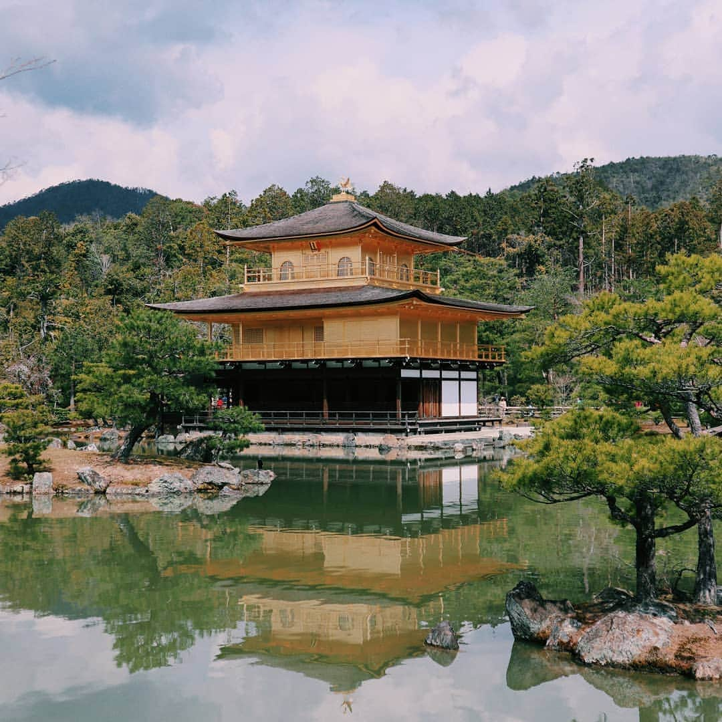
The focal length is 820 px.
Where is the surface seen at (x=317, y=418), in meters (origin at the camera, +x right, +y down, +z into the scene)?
(-1.90, 2.52, 36.09)

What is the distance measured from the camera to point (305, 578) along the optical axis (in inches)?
535

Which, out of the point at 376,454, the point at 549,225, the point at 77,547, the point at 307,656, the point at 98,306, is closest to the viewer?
the point at 307,656

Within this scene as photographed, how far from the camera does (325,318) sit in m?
36.7

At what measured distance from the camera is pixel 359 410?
35.0 meters

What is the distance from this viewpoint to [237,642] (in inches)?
410

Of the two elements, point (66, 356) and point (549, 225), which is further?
point (549, 225)

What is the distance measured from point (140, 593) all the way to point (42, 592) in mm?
1577

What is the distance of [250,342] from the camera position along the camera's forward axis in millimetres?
39469

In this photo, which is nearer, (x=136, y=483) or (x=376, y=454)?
(x=136, y=483)

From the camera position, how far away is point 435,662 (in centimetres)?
967

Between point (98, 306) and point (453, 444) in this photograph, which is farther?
point (98, 306)

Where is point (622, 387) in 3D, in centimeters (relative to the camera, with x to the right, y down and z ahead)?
(353, 36, 1106)

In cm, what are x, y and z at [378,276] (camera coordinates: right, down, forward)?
(81, -400, 3878)

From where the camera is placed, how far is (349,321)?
36156 mm

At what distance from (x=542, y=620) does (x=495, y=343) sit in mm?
33537

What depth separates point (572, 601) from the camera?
11602mm

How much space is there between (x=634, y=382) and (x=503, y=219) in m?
65.6

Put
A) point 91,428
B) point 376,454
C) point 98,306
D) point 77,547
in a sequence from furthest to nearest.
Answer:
point 98,306, point 91,428, point 376,454, point 77,547

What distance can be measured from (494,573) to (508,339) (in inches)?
1242

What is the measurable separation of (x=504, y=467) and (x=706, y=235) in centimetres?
4219

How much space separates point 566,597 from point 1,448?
20.3 metres

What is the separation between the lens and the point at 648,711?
846 cm
